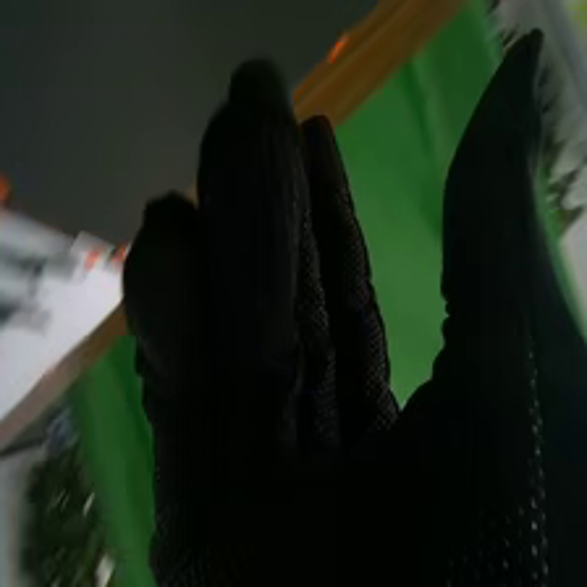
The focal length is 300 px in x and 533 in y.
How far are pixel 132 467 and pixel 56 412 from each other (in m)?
1.971

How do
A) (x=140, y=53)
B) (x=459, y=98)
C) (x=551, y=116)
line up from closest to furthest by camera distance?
(x=140, y=53) < (x=459, y=98) < (x=551, y=116)

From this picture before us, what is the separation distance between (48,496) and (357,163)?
9.885ft

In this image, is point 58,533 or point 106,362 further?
point 58,533

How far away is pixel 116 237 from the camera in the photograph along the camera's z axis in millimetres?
287

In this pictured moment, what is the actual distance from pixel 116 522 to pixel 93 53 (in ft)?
4.536

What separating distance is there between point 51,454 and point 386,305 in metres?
2.966

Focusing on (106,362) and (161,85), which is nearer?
(161,85)

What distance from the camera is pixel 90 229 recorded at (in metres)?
0.259

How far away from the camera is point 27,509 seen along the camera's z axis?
2485 millimetres

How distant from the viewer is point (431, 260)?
1.210m

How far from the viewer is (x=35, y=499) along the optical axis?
8.229ft

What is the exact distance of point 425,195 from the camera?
47.28 inches

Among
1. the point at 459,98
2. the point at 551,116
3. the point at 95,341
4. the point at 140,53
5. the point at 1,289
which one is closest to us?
the point at 140,53

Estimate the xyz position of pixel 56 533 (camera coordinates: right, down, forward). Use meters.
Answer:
(-2.043, 1.157, 2.499)

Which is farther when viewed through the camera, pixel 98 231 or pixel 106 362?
pixel 106 362

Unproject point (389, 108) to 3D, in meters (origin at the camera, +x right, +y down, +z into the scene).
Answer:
(0.377, -0.418, 1.200)

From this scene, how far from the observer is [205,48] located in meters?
0.217

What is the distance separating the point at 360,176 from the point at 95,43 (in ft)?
3.685

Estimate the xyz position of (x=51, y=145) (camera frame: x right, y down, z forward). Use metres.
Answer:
(-0.160, -0.054, 0.191)

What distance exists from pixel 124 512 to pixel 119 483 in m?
0.072

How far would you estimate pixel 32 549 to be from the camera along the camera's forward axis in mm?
2452

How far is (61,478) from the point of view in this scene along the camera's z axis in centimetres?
256.4
